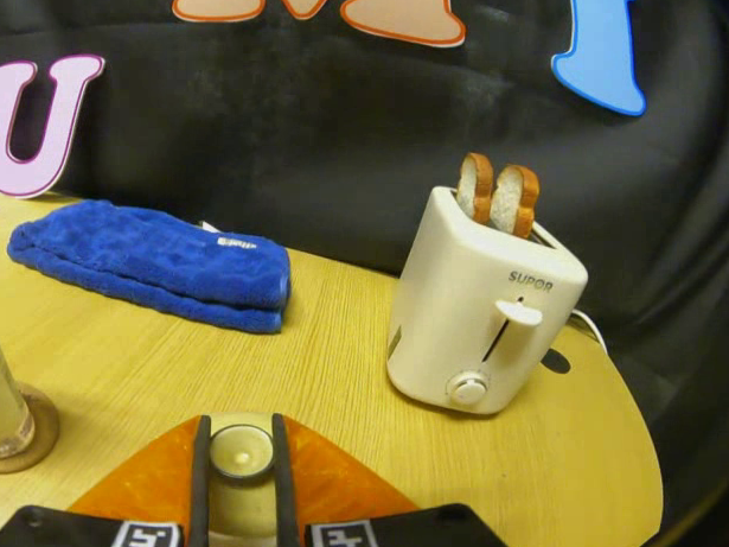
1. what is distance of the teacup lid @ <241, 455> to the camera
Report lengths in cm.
11.8
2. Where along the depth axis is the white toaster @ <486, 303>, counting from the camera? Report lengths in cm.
26.6
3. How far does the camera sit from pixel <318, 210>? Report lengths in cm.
52.5
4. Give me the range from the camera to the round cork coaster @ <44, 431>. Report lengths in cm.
16.3
